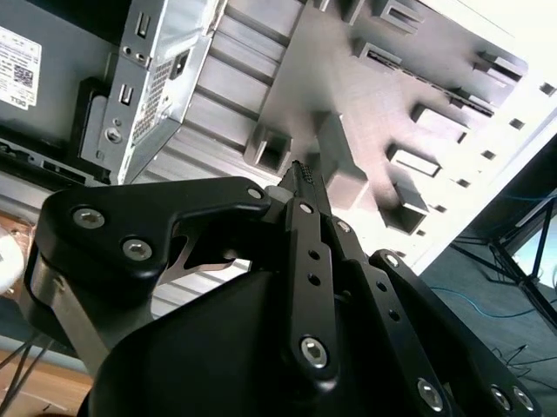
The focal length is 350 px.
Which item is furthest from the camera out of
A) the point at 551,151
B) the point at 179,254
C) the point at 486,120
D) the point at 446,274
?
the point at 446,274

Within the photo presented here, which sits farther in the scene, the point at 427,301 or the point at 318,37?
the point at 318,37

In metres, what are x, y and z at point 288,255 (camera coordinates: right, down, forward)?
(0.003, 0.014, 0.094)

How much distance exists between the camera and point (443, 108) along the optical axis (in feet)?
1.127

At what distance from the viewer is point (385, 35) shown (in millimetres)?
311

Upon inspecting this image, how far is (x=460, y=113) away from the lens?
345 millimetres

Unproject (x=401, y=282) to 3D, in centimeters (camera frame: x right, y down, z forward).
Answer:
(4.1, 2.5, 11.3)

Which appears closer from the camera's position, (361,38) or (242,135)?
(361,38)

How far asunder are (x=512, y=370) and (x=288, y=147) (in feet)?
7.478

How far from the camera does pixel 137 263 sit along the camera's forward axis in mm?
72

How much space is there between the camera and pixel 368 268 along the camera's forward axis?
103 mm

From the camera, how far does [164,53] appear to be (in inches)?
7.55

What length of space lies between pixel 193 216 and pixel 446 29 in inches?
12.55

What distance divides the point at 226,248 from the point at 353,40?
273 mm

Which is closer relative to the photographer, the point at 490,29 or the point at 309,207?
the point at 309,207

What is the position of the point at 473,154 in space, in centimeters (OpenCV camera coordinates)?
(21.4, -5.7, 37.5)

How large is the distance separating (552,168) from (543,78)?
114.3 centimetres

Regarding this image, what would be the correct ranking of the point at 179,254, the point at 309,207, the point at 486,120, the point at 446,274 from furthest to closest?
the point at 446,274, the point at 486,120, the point at 309,207, the point at 179,254

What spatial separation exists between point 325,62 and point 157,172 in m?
0.222

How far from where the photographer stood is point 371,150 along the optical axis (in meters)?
0.370

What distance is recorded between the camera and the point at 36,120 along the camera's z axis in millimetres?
209

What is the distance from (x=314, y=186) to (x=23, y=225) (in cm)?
44.9

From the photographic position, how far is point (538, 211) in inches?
45.86
